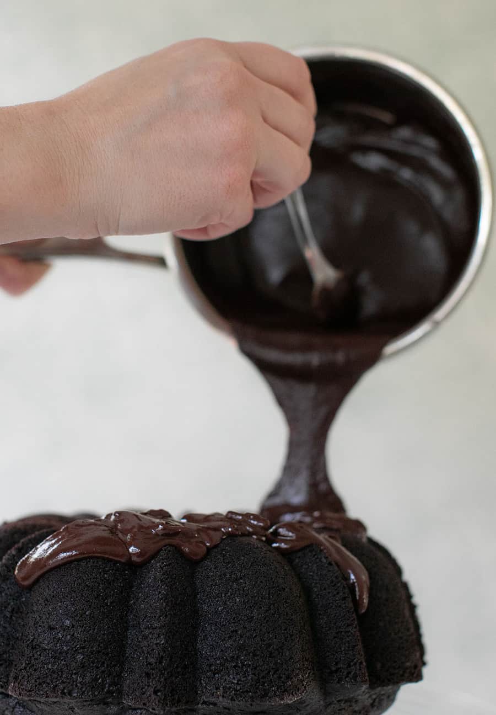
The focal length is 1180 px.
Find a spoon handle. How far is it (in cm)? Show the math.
Position in the image: (308, 239)
Opposite edges: (290, 193), (324, 280)
Size in the image = sqrt((324 - 290)^2 + (280 - 193)^2) = 93 px
Real size ≈ 4.5 cm
Distance = focal length * real size / size in the image = 1180 * 4.5 / 93 = 57.1 cm
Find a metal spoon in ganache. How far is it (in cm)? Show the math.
Position in the image: (318, 265)
Opposite edges: (291, 193), (339, 316)
Size in the image = sqrt((339 - 291)^2 + (316 - 193)^2) = 132 px
Real size ≈ 6.5 cm
Distance = focal length * real size / size in the image = 1180 * 6.5 / 132 = 58.1 cm
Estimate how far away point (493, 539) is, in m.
0.720
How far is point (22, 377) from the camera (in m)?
0.772
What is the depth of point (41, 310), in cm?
78.2
